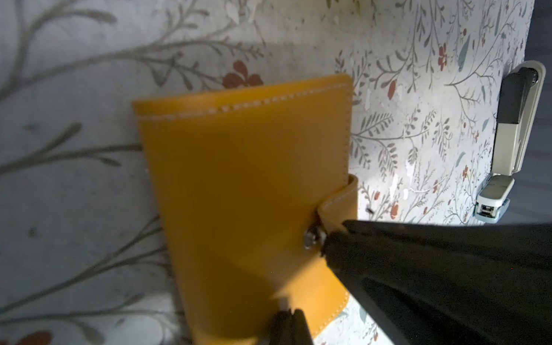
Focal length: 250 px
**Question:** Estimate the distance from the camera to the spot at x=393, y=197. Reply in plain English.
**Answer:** Looking through the camera, the spot at x=393, y=197 is about 173 mm away.

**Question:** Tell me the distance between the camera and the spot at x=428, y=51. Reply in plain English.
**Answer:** The estimated depth of the spot at x=428, y=51 from the camera is 170 mm.

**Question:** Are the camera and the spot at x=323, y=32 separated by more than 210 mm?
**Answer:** No.

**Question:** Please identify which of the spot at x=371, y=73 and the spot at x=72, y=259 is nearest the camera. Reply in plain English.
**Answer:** Looking at the spot at x=371, y=73 and the spot at x=72, y=259, the camera sits closer to the spot at x=72, y=259.

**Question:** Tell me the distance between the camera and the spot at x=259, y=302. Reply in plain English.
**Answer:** Relative to the camera, the spot at x=259, y=302 sits at a depth of 81 mm.

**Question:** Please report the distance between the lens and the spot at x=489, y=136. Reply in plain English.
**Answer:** The scene depth at the spot at x=489, y=136 is 338 mm.

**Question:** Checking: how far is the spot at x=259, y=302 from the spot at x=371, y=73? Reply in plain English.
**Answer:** The direct distance between the spot at x=259, y=302 and the spot at x=371, y=73 works out to 116 mm.

